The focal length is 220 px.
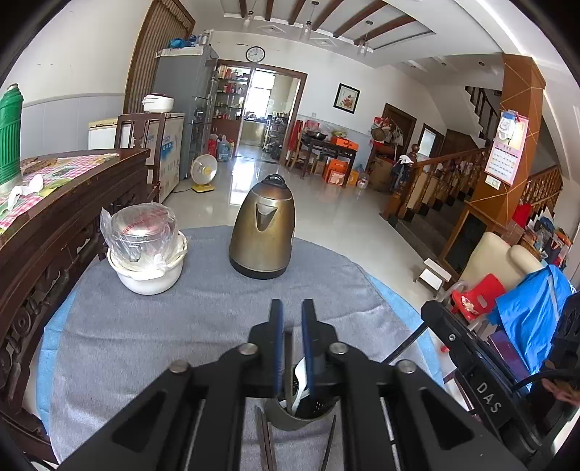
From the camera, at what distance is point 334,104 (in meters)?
3.58

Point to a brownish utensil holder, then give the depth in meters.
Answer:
[290, 421], 0.211 meters

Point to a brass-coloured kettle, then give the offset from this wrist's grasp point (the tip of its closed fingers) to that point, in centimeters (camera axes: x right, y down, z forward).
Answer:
[263, 235], offset (-5.6, -6.3, 34.3)

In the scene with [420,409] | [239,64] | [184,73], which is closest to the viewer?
[420,409]

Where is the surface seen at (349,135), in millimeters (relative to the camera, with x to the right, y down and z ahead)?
(1223, -2295, 3981)

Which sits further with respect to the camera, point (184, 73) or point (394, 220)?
point (394, 220)

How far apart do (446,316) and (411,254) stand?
2446mm

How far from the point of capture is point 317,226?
2218 mm

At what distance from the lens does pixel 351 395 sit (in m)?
0.06

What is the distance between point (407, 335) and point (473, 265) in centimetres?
148.0

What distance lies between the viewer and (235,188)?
8.495 feet

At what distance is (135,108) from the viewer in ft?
5.06

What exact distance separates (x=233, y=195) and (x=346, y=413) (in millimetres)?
2521

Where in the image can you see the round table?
(144,326)

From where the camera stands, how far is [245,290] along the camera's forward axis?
482mm

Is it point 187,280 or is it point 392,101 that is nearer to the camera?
point 187,280

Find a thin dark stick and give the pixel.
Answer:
(288, 356)

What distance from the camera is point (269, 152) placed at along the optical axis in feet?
14.04

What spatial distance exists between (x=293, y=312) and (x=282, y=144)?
4205 mm

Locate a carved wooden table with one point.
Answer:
(54, 224)

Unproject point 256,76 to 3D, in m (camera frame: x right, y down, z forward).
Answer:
(-0.616, -3.253, 3.246)

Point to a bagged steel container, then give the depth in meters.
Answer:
(144,253), 0.332 meters

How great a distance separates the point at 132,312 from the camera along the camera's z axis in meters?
0.34
